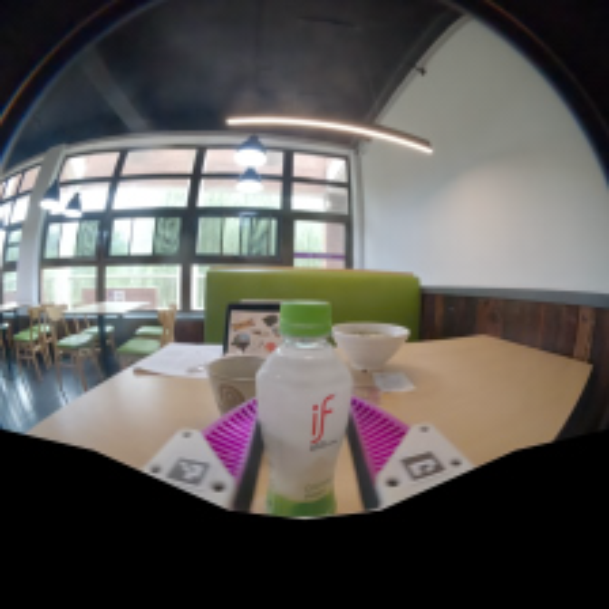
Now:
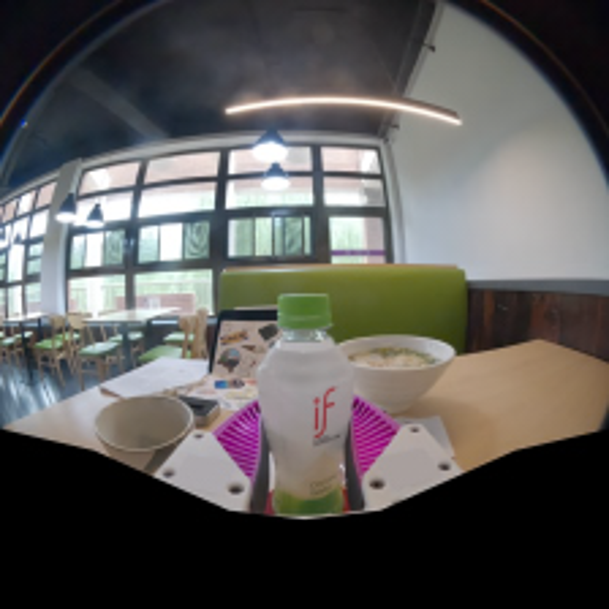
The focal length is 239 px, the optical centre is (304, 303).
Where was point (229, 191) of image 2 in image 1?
[201, 189]
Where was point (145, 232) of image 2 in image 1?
[118, 224]
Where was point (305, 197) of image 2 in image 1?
[273, 199]
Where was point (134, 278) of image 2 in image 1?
[105, 270]
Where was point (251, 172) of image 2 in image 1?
[225, 172]
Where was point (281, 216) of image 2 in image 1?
[249, 216]
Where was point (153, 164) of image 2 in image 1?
[131, 156]
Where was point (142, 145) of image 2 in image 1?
[127, 136]
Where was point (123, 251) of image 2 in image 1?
[96, 243]
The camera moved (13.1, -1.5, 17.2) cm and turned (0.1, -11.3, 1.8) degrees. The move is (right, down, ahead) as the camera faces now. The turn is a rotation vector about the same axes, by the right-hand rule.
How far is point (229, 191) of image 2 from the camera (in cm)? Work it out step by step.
Match in image 1: (201, 189)
Lens distortion: too large to triangulate
Estimated depth ≈ 288.6 cm
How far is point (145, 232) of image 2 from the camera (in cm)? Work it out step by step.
Match in image 1: (118, 224)
Lens distortion: too large to triangulate
Estimated depth ≈ 269.2 cm
